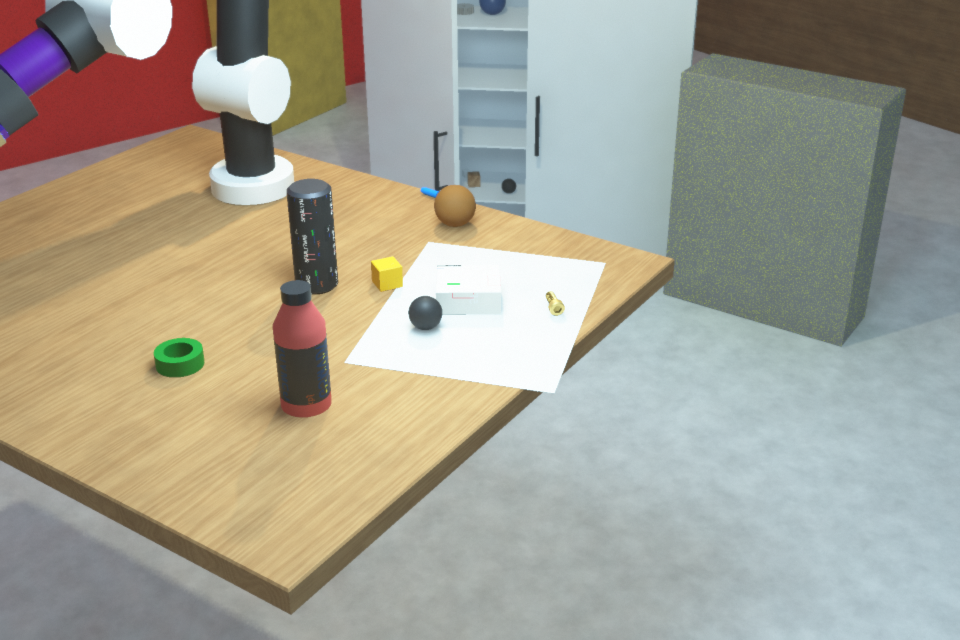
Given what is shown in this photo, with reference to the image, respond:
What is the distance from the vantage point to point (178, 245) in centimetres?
156.5

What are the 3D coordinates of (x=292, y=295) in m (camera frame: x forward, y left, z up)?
(1.160, 0.184, 0.024)

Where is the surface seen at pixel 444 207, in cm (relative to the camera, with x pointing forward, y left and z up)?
(157.6, 4.7, 15.0)

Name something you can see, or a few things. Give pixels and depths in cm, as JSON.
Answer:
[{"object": "bolt", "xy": [554, 304], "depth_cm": 138.7}, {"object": "cube", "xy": [387, 274], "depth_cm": 144.1}]

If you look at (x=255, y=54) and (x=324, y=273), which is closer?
(x=324, y=273)

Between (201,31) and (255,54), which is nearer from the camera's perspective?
(255,54)

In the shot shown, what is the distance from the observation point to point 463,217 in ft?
5.188

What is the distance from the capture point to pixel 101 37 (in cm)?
126.5

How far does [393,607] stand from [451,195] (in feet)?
2.635

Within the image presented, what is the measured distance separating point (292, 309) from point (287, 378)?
0.250 ft

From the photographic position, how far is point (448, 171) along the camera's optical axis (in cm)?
275.5

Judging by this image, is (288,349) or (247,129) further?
(247,129)

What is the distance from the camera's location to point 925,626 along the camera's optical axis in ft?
6.490

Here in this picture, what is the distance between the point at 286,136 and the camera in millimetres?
3924

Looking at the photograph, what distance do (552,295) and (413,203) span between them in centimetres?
35.0

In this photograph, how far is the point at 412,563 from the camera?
2.119m

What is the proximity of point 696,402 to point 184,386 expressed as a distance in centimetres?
151.0

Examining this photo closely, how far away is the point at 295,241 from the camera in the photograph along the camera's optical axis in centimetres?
141.3
